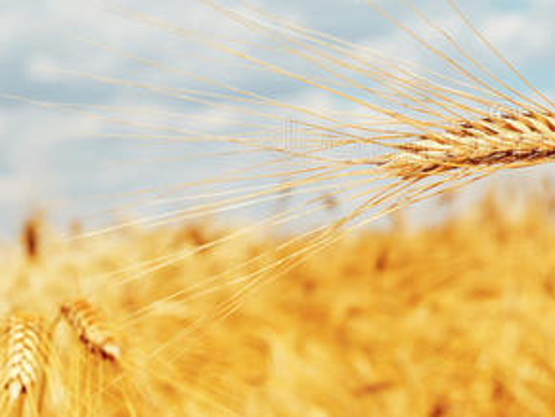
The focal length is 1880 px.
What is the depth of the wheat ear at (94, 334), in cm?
66.3
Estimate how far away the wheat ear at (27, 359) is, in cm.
64.1
